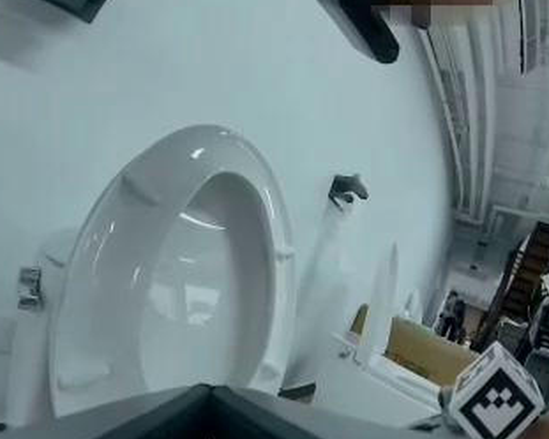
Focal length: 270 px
Relative to the camera, the surface at x=149, y=71 sits at a depth of 50 cm.
The range from the camera to the surface at x=180, y=302 is 32 cm.
The distance between the lens and the surface at x=196, y=406 is 8 cm.
